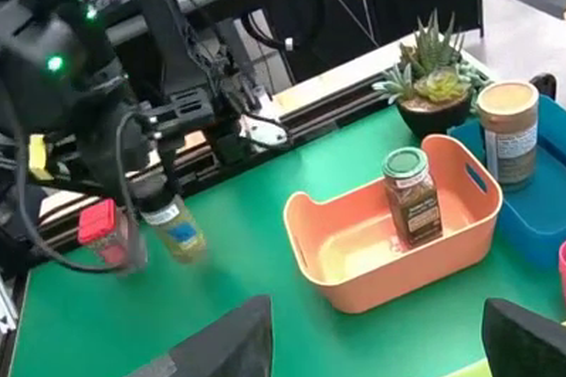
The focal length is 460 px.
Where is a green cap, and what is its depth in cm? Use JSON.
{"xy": [406, 162], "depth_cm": 45.0}
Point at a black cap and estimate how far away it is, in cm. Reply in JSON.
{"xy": [153, 196], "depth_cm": 49.3}
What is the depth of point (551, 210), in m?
0.50
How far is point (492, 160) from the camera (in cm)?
50.6
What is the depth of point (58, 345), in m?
0.57
